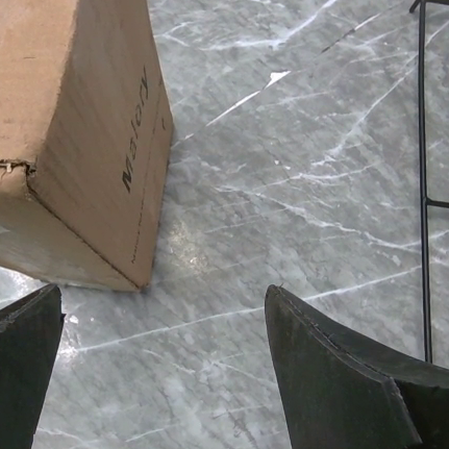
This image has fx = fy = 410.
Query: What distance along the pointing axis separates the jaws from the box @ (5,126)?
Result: 4.1 cm.
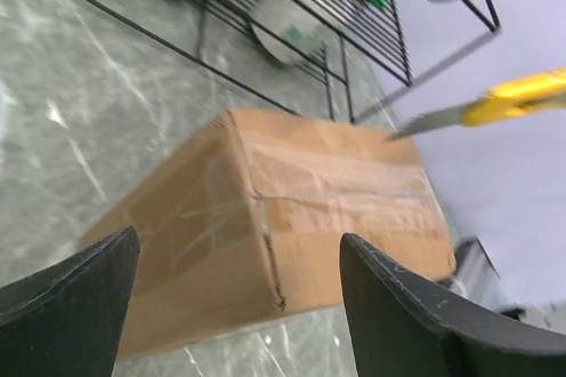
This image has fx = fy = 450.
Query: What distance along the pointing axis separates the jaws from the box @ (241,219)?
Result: 3.4 cm.
